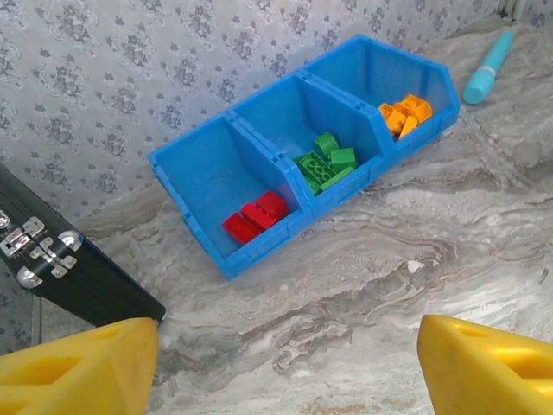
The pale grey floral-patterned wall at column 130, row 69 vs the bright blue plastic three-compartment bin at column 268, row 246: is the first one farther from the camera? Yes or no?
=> yes
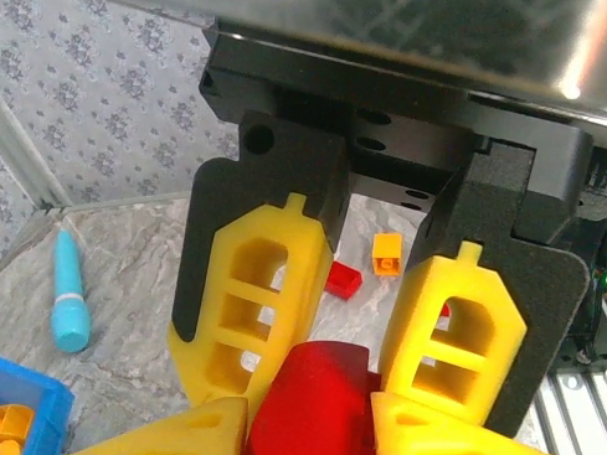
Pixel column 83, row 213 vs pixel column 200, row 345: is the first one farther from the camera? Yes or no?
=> yes
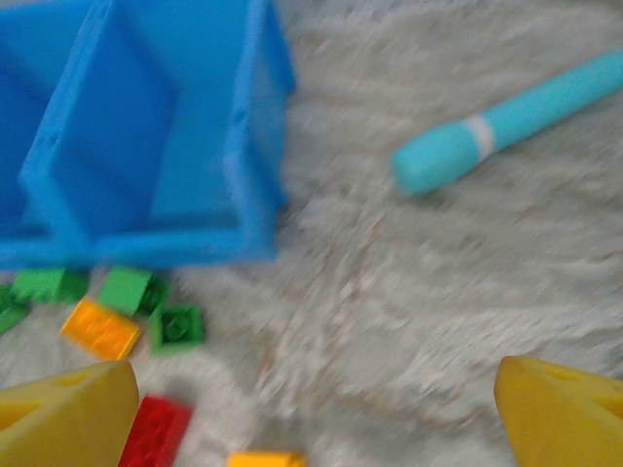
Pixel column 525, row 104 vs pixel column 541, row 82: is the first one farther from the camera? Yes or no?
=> no
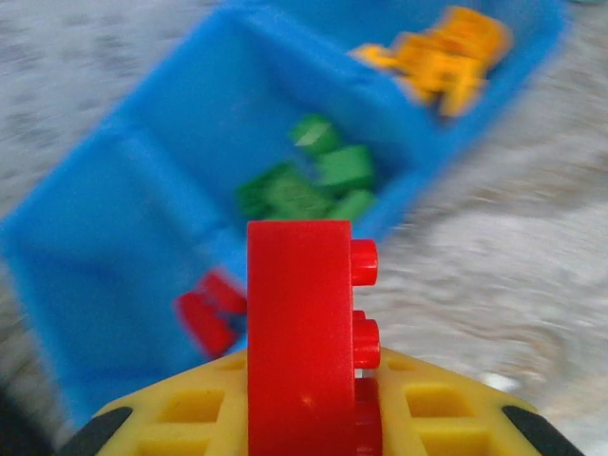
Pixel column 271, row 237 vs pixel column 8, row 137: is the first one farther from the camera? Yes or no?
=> no
